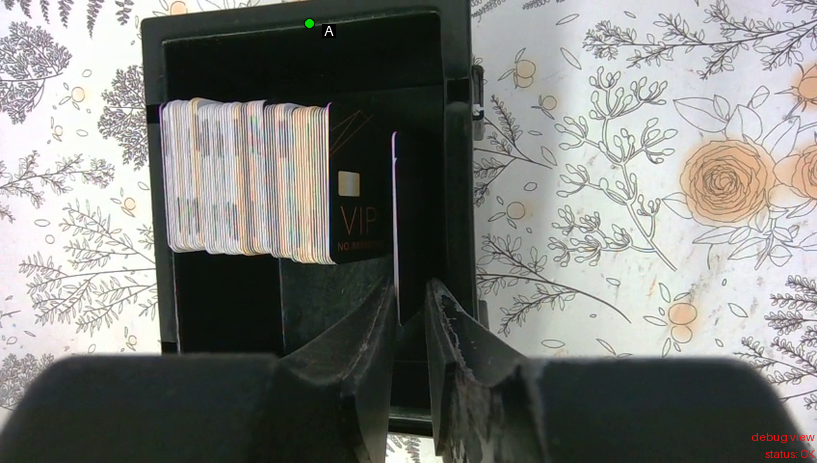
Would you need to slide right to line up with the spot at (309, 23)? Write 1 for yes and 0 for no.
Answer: 0
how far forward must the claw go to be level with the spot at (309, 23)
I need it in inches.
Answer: 2.5
